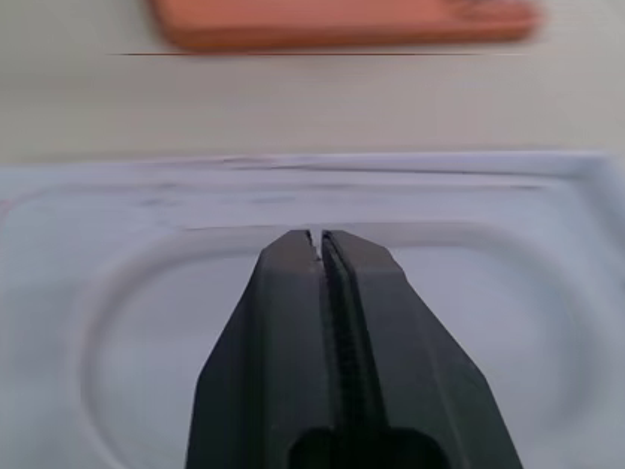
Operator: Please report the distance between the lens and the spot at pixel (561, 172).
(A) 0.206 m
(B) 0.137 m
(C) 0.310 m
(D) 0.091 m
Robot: (A) 0.206 m
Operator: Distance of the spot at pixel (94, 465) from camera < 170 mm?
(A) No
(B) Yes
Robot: (B) Yes
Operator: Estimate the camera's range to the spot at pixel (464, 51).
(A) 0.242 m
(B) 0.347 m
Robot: (A) 0.242 m
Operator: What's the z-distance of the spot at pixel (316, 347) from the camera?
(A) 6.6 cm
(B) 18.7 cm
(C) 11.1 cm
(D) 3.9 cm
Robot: (A) 6.6 cm
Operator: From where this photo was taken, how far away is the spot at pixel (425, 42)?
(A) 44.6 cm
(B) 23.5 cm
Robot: (B) 23.5 cm
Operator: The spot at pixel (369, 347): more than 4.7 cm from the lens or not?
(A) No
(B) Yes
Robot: (B) Yes
